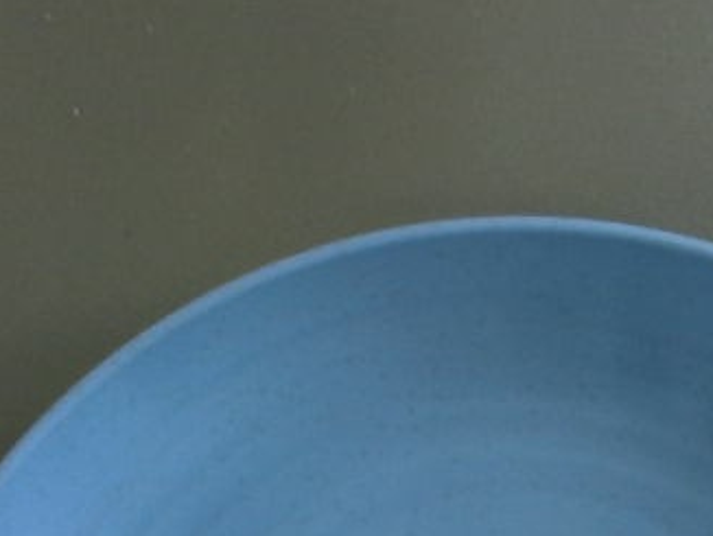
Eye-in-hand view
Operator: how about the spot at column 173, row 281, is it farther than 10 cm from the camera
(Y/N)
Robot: Y
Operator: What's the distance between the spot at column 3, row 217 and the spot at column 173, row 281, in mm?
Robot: About 41 mm
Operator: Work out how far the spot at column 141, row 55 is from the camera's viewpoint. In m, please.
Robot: About 0.225 m
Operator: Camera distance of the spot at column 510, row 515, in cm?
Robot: About 18.6 cm
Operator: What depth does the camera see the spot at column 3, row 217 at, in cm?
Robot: About 22.0 cm
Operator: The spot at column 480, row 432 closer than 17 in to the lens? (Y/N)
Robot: Y
